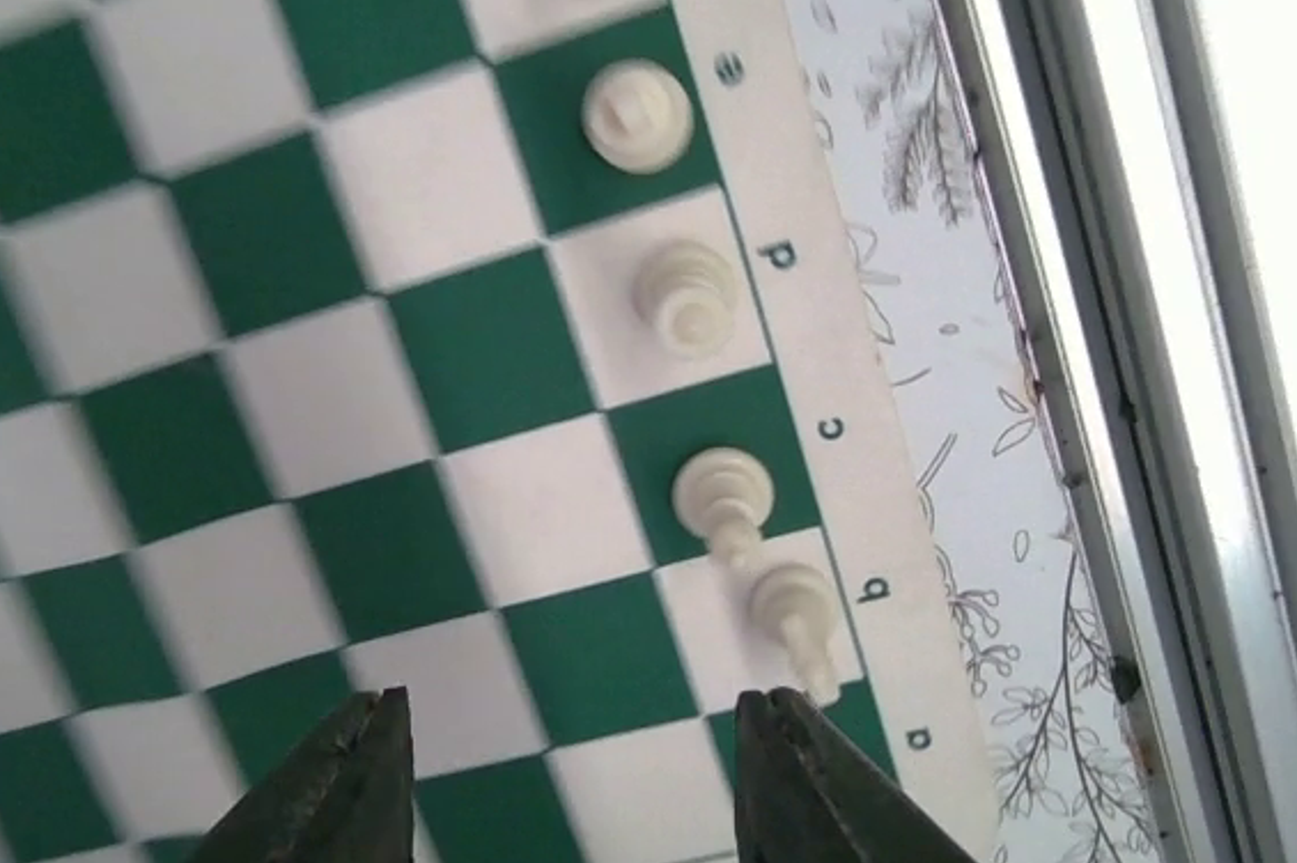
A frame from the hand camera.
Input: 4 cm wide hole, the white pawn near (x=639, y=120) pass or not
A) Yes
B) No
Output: A) Yes
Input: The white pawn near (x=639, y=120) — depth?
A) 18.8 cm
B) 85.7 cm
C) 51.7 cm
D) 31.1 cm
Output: A) 18.8 cm
